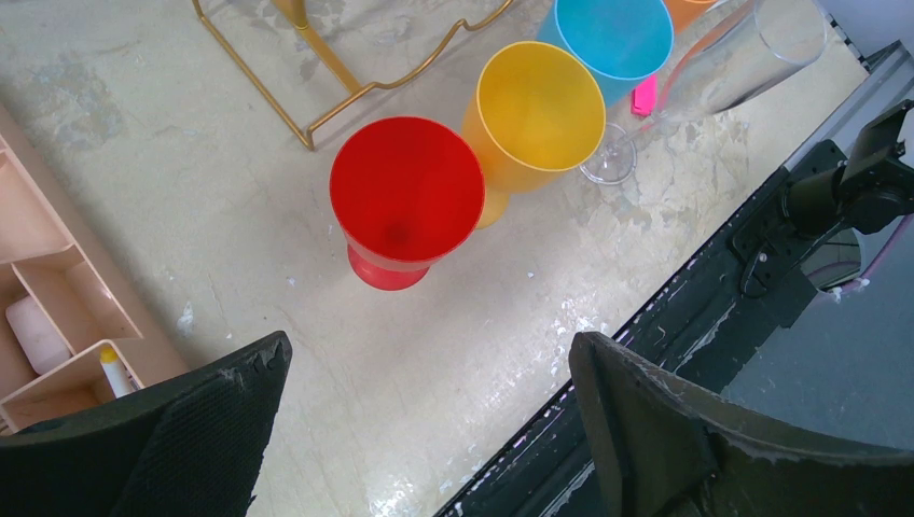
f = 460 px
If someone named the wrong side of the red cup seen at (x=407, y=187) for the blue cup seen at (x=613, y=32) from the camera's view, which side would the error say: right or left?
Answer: left
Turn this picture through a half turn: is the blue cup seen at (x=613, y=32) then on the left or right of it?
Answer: left
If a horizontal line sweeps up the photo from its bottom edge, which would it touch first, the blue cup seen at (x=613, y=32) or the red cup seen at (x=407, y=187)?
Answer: the red cup
